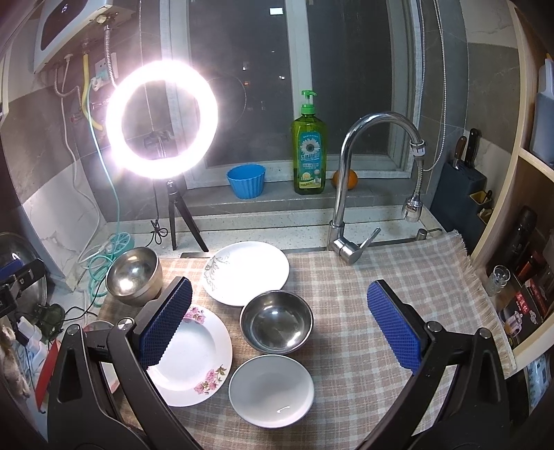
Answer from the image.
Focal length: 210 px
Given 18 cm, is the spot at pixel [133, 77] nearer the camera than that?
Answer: No.
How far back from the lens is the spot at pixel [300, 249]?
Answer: Estimated at 54.6 cm.
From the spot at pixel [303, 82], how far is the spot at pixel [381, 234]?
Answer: roughly 49.1 cm
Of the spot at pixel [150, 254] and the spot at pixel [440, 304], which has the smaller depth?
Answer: Going with the spot at pixel [440, 304].
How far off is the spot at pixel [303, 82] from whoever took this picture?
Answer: 51.1 cm or so.
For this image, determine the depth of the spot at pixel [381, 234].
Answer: I'd say 56.6 cm.
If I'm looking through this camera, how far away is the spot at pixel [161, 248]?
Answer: Roughly 57.8 cm from the viewpoint.
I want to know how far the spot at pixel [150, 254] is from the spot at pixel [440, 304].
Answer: Somewhere around 64.7 cm.
